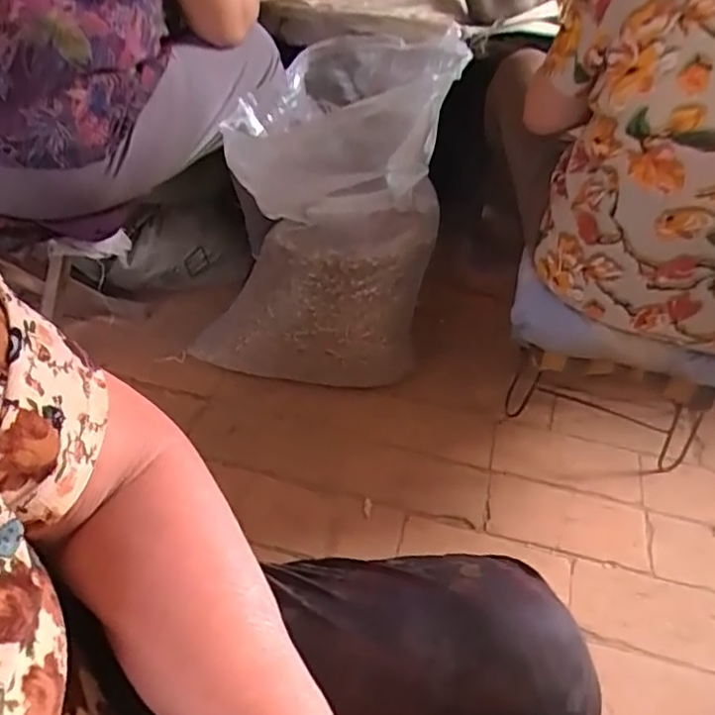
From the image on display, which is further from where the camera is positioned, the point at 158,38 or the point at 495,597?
the point at 158,38

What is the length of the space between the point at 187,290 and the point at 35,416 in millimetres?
970

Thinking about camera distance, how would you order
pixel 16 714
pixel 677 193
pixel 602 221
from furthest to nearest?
pixel 602 221 > pixel 677 193 > pixel 16 714

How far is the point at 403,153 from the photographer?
848 millimetres

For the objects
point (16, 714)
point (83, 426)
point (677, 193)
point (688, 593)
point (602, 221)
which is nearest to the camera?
point (16, 714)

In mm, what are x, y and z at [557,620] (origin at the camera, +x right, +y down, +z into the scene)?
(108, 143, 346)

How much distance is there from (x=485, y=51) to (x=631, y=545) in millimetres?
863

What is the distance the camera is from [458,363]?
3.767 feet

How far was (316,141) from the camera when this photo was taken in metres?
0.943

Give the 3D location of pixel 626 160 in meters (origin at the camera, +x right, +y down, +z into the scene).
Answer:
(0.310, -0.227, 0.735)

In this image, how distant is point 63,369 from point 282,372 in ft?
2.484

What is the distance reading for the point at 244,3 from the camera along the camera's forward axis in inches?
34.51

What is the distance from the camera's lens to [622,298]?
0.835m

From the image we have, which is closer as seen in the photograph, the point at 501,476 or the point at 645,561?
the point at 645,561

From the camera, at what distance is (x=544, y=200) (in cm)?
105.3

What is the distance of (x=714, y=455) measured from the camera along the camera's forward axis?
1.134 meters

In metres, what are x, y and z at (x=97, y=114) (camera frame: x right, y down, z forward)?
(-0.317, -0.297, 0.778)

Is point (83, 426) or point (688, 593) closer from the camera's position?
point (83, 426)

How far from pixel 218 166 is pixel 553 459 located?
29.99 inches

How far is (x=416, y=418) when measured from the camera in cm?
108.7

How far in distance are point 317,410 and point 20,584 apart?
816mm

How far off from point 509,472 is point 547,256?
0.367 meters

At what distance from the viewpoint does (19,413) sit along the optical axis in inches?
11.01
